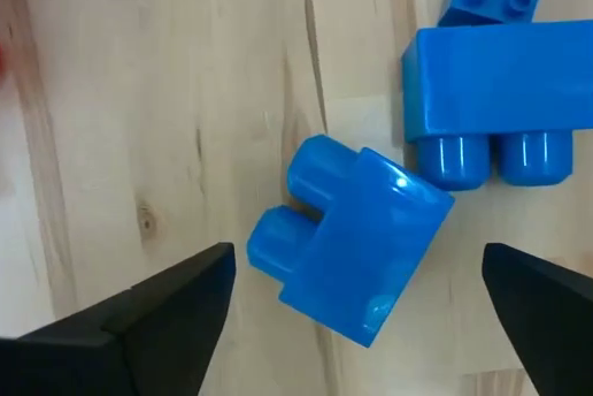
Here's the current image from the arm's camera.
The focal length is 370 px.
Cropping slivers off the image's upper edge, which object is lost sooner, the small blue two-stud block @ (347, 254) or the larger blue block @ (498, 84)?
The larger blue block
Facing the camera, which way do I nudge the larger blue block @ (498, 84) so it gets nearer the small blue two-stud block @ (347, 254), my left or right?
Right
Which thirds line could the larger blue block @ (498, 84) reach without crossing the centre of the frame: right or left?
Right
